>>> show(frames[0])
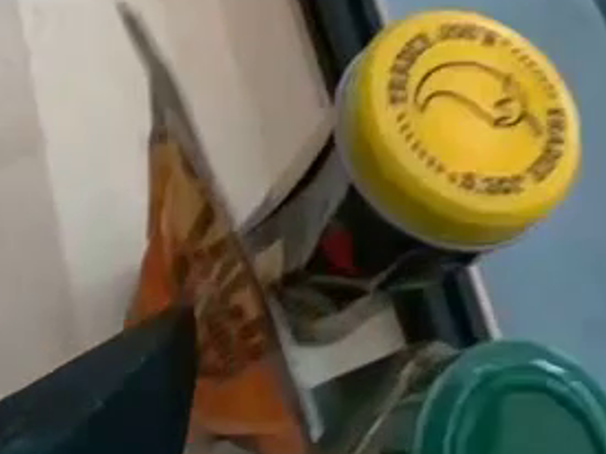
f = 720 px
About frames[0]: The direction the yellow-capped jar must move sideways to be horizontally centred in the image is left.
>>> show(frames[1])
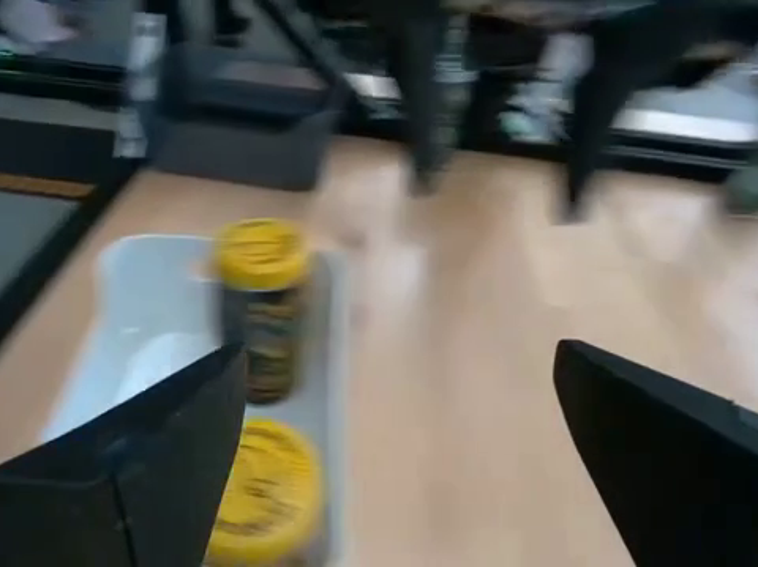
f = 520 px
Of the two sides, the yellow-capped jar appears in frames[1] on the left.
